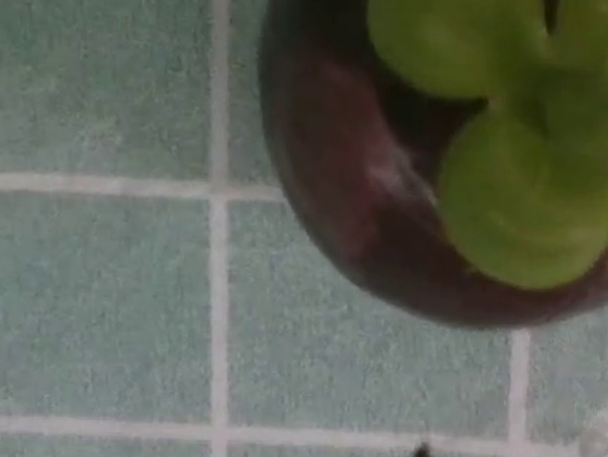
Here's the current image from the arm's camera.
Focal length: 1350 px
The z-distance from the camera to the mangosteen at (506,84) is 151 mm.
Measured from the camera, point (305,387) is 218 mm away.
The depth of point (292,445) is 220 mm.
From the viewpoint of this photo, point (137,128) is 211 mm away.
The distance from the camera to point (409,9) is 151 mm.
The camera is separated from point (509,21) by 149 mm.
